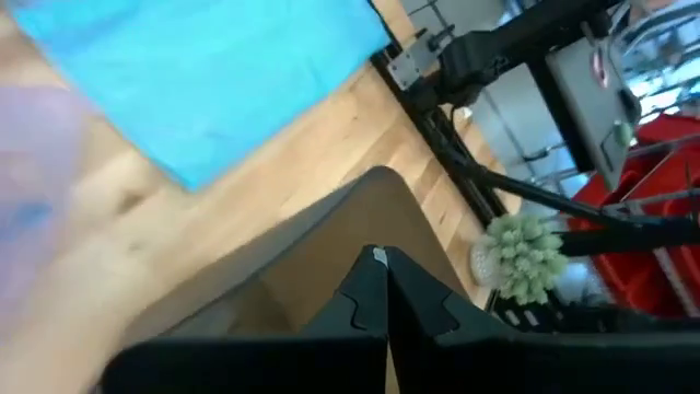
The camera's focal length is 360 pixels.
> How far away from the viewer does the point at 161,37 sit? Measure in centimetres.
Approx. 38.3 centimetres
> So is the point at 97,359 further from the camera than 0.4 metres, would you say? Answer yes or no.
No
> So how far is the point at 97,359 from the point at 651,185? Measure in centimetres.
Approx. 214.6 centimetres
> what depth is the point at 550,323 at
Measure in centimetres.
Approx. 77.0 centimetres
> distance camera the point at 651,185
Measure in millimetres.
Approx. 1668 millimetres
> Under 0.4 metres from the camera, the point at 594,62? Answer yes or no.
No
